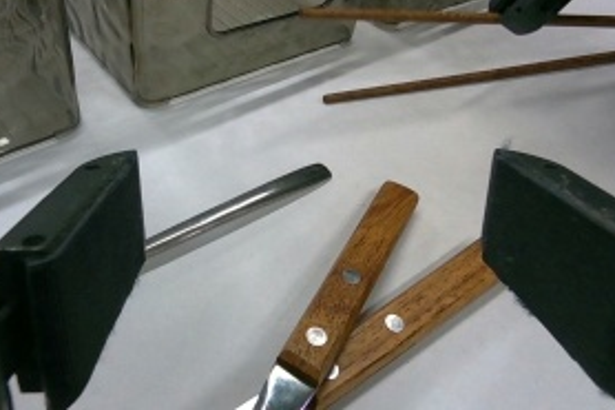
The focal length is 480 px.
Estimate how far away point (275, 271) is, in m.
0.172
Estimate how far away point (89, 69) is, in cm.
24.7
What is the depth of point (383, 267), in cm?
16.5
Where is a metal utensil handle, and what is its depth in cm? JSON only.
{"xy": [313, 346], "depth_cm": 13.2}
